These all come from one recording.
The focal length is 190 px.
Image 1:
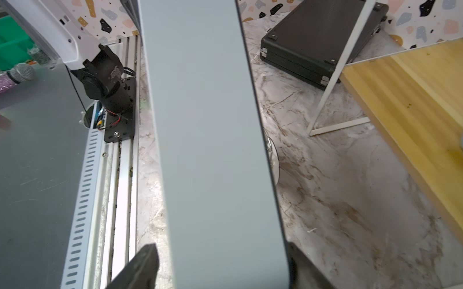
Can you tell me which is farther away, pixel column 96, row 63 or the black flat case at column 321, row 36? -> The black flat case at column 321, row 36
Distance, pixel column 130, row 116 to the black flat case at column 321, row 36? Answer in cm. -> ~51.1 cm
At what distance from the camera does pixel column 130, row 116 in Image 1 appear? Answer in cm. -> ~46.9 cm
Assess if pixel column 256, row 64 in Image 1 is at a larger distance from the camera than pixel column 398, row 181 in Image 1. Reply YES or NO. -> YES
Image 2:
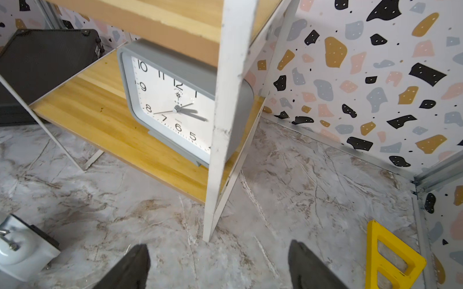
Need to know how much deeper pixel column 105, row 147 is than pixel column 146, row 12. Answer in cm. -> ~15.0 cm
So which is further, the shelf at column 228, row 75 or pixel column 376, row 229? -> Pixel column 376, row 229
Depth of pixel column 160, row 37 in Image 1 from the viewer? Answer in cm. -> ~7.4 cm
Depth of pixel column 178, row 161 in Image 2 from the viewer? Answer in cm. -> ~24.2 cm
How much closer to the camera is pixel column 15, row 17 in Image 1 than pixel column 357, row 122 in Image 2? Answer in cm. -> 20.3 cm
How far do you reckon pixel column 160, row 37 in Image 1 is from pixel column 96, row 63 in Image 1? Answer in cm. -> ~39.7 cm
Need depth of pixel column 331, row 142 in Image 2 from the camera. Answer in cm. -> ~53.4 cm
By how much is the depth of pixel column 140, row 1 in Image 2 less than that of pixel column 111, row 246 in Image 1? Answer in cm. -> 25.0 cm
